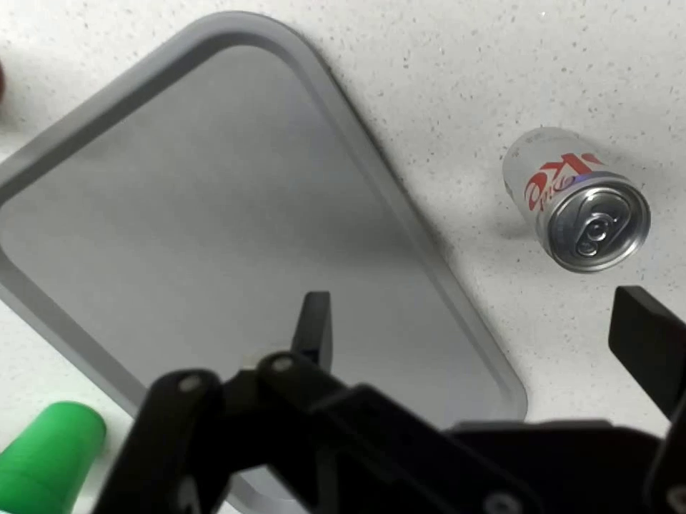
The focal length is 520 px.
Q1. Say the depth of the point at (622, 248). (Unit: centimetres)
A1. Approximately 26.7 cm

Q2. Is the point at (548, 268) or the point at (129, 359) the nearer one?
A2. The point at (548, 268)

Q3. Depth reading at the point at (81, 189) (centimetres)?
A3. Approximately 38.3 cm

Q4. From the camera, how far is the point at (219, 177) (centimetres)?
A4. Approximately 37.3 cm

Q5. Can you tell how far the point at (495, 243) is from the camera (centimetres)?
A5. Approximately 38.8 cm

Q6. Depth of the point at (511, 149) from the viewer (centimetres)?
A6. Approximately 34.3 cm

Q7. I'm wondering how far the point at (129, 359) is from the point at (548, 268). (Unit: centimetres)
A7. Approximately 35.4 cm

